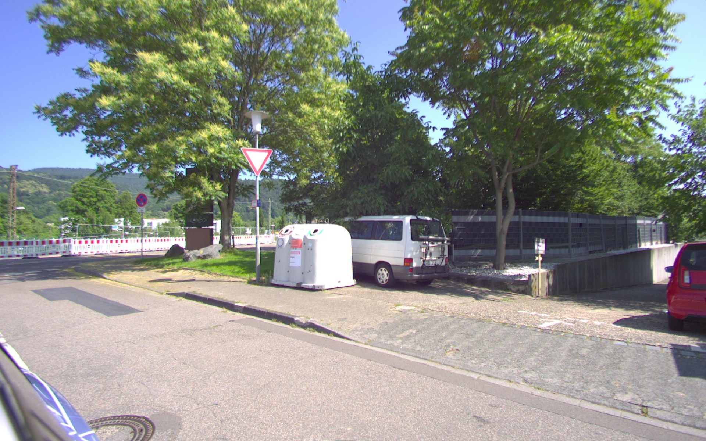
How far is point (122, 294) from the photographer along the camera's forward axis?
30.2 ft

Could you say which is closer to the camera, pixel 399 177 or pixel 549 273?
pixel 399 177

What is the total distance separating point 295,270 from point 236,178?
10.2 meters

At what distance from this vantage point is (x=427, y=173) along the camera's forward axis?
11.0 m

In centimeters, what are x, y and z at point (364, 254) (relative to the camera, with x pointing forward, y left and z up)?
(993, -46, -93)

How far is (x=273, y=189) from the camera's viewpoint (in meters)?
19.6

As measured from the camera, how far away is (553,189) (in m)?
19.3

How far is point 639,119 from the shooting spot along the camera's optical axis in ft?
26.5

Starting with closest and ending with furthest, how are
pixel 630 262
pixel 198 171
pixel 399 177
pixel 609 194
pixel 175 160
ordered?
pixel 399 177
pixel 175 160
pixel 198 171
pixel 630 262
pixel 609 194

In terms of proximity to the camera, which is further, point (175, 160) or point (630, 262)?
point (630, 262)

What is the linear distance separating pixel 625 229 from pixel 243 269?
20906mm

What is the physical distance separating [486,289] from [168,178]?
10.8 m

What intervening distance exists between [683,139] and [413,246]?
760 cm

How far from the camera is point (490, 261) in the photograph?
43.1 ft

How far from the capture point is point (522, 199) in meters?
18.5

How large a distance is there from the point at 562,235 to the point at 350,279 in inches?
376

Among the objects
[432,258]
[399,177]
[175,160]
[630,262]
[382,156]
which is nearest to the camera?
[432,258]

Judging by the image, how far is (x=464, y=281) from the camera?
37.7 ft

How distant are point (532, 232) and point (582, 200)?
12.6 metres

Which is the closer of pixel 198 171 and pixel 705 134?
pixel 705 134

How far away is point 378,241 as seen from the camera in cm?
958

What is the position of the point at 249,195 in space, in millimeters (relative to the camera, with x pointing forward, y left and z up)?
(18723, 5008, 1167)

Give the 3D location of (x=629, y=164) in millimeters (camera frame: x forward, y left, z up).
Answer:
(48792, -37540, 7127)
